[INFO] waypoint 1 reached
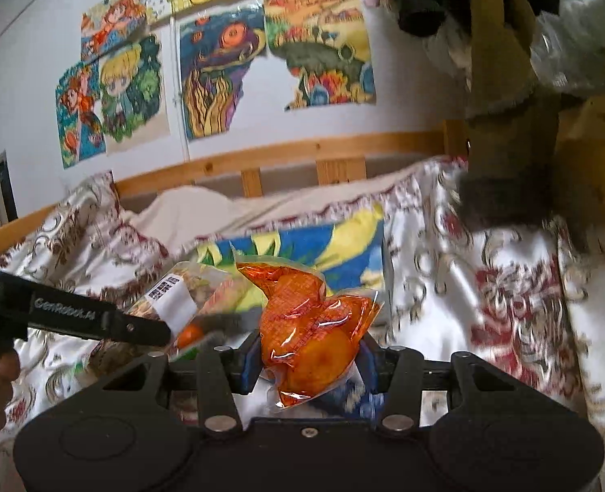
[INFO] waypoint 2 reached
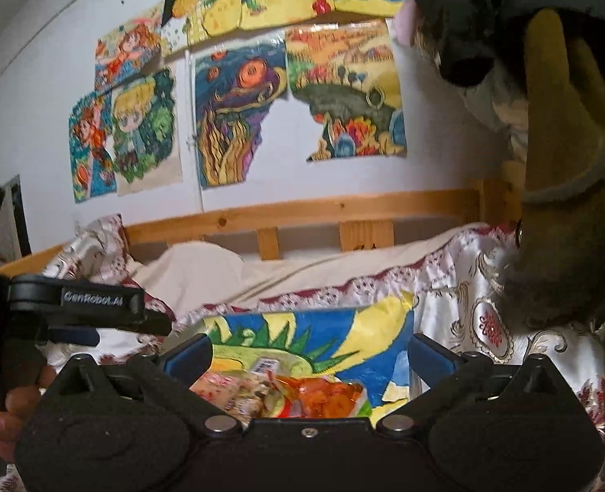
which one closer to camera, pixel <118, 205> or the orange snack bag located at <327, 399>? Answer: The orange snack bag located at <327, 399>
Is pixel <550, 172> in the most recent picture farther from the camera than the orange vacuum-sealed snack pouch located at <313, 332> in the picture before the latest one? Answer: Yes
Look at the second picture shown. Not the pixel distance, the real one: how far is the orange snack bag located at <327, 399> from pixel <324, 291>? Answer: 0.303 m
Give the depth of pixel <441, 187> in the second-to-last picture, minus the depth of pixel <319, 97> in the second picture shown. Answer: -0.253 m
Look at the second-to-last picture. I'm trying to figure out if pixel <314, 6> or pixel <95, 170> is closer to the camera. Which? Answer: Pixel <314, 6>
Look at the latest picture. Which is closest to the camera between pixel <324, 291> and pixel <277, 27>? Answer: Pixel <324, 291>
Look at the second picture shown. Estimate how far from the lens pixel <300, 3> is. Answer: 0.591 m
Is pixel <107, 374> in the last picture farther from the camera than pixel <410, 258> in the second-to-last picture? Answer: No
